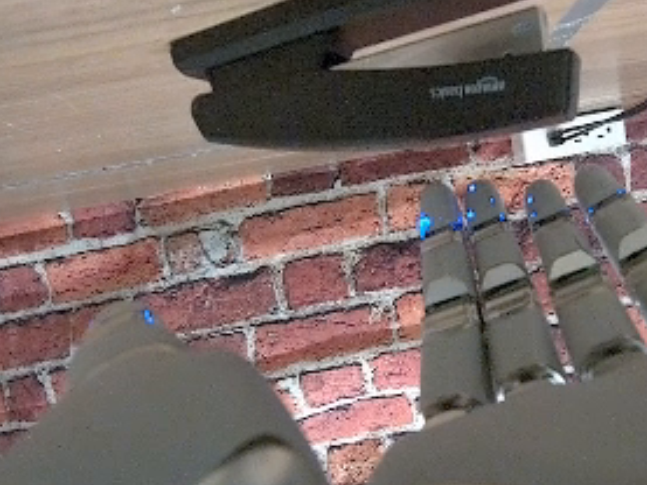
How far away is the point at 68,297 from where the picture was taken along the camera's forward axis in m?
0.83

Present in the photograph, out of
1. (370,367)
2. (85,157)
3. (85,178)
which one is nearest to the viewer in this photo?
(85,157)

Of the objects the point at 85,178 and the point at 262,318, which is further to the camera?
the point at 262,318

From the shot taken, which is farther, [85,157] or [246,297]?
[246,297]

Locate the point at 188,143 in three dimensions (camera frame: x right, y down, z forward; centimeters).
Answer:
(-9.6, -6.9, 44.0)

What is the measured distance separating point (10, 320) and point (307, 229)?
0.44 metres

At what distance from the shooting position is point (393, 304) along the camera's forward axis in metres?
0.69

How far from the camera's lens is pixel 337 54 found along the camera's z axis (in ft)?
0.65

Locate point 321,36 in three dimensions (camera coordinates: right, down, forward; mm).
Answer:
(1, -65, 188)

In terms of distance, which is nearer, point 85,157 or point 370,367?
point 85,157

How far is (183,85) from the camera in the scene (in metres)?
0.28

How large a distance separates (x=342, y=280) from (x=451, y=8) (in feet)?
1.81

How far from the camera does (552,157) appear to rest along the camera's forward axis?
630 millimetres

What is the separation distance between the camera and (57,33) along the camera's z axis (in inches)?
7.95

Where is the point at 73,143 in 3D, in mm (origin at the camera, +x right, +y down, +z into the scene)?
(-150, -56, 383)

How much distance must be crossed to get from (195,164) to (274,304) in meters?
0.24

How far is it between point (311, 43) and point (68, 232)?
0.72m

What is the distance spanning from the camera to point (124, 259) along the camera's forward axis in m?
0.80

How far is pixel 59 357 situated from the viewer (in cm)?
81.8

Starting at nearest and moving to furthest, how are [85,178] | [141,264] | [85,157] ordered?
[85,157] < [85,178] < [141,264]

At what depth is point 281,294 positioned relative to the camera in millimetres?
728

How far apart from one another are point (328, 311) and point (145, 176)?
0.863 ft

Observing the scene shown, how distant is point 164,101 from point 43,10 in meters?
0.12
